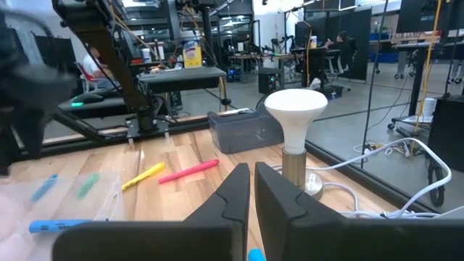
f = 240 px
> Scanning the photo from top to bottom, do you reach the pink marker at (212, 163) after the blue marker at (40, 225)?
No
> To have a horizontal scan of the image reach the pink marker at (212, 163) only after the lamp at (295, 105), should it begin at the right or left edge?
Right
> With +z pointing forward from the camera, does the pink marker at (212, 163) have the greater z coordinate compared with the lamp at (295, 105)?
Yes
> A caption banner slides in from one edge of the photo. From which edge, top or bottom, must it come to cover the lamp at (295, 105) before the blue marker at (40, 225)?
Top
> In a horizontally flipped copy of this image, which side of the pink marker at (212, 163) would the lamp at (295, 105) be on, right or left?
Left
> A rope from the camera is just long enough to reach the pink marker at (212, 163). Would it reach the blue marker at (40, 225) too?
Yes
